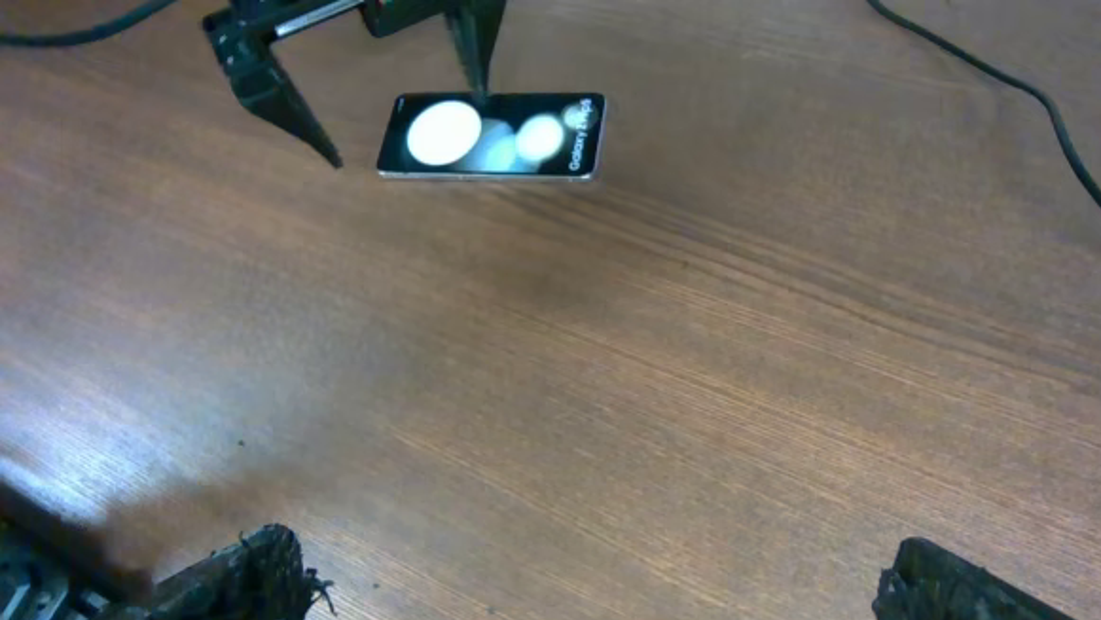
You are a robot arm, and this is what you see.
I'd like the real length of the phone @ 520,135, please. I'd guess 16.5 cm.
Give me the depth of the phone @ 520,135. It's 44.4 cm away.
